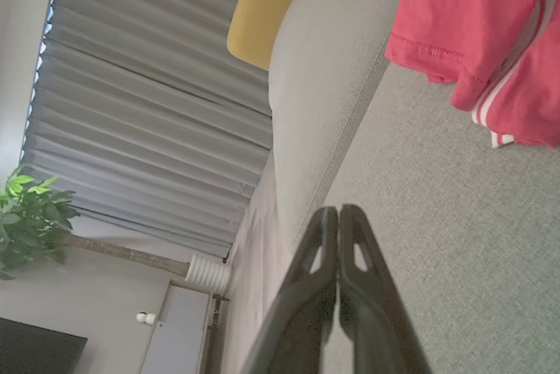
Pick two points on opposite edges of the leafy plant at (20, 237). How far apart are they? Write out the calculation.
Real span ≈ 77.6 cm
Edge pixels: (9, 279), (36, 179)
Span in the image = √((36 − 9)² + (279 − 179)²) = 104 px
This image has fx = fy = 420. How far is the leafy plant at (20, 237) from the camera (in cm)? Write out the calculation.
Depth = focal length × real span ÷ span in the image = 420 × 77.6 ÷ 104 = 313.4 cm
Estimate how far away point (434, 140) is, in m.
0.265
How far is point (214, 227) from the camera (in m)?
4.271
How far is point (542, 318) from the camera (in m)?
0.159
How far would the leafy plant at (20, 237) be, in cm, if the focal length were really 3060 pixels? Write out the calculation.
Depth = focal length × real span ÷ span in the image = 3060 × 77.6 ÷ 104 = 2283.2 cm
